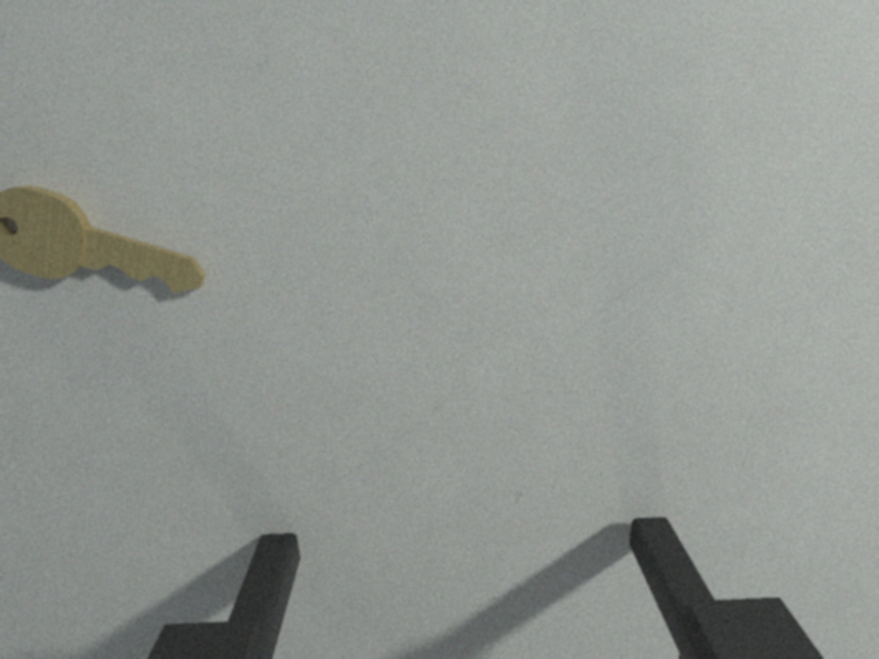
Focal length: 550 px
What's the forward offset of the point at <805, 574> from the fingertips along the tool axis (centimeters)?
0.6 cm
left/right + up/down from the tool axis to the key
Use centimeters.
left 8.4 cm; up 8.6 cm
Should the end effector go left or right so it's aligned with the point at <805, 574>?
right
tool tip to the point at <801, 551>, distance please
Use centimeters.
10.3 cm
Please estimate how far the point at <871, 479> lies ahead of the gripper tips along its pointing axis. Use centimeters.
0.5 cm
